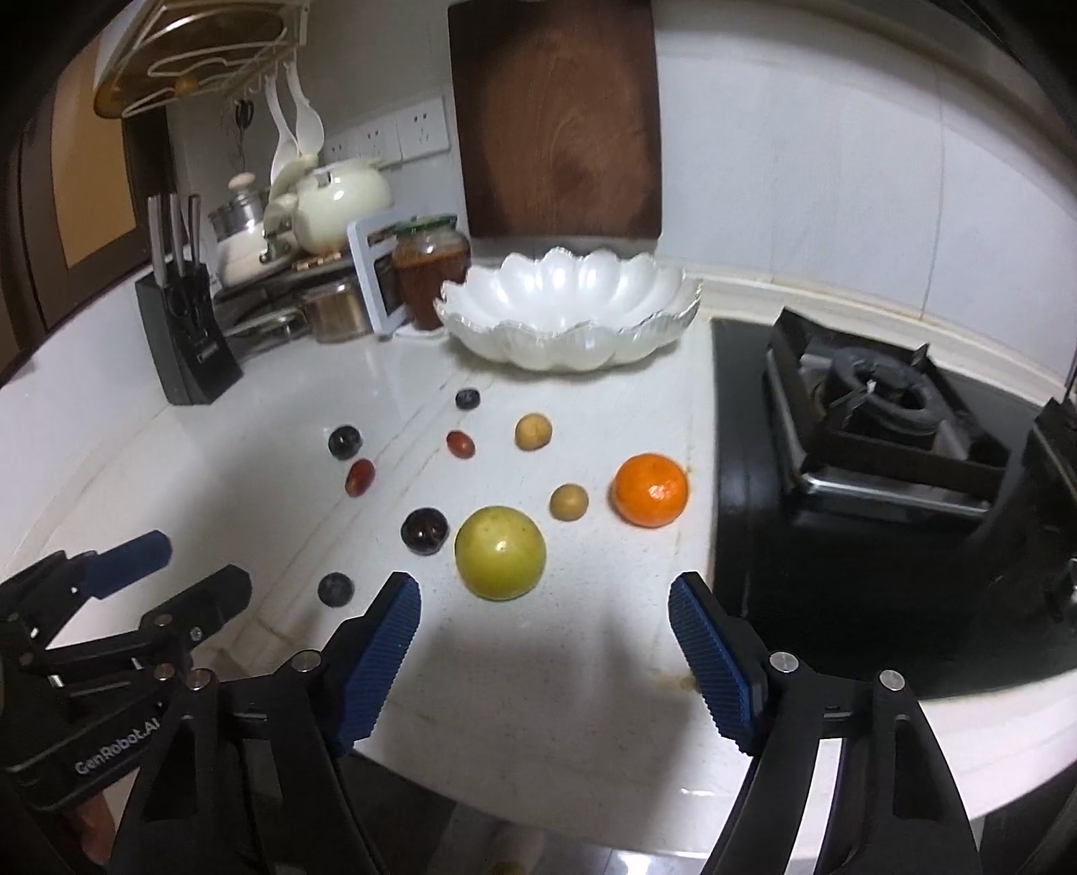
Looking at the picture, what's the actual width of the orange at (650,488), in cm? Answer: 5
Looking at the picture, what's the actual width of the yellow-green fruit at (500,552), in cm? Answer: 5
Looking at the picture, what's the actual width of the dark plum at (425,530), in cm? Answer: 3
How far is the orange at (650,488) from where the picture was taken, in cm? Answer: 22
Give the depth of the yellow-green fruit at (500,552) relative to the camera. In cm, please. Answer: 19
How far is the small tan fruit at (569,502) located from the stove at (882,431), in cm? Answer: 25
